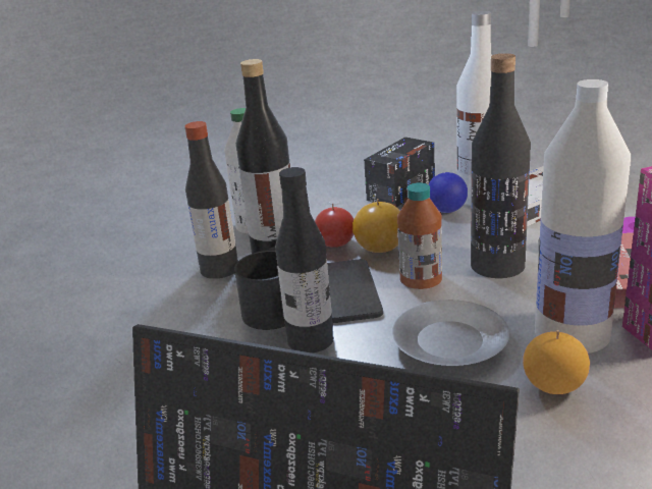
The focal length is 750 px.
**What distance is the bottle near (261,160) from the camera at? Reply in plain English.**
The z-distance from the camera to the bottle near (261,160) is 107.3 centimetres.

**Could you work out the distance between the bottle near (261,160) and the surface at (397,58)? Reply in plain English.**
The 3D distance between the bottle near (261,160) and the surface at (397,58) comes to 122.1 centimetres.

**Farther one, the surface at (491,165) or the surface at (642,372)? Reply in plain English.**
Of the surface at (491,165) and the surface at (642,372), the one sitting further away is the surface at (491,165).

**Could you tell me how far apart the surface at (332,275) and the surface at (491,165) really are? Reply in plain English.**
The surface at (332,275) and the surface at (491,165) sit about 27.2 centimetres from each other.

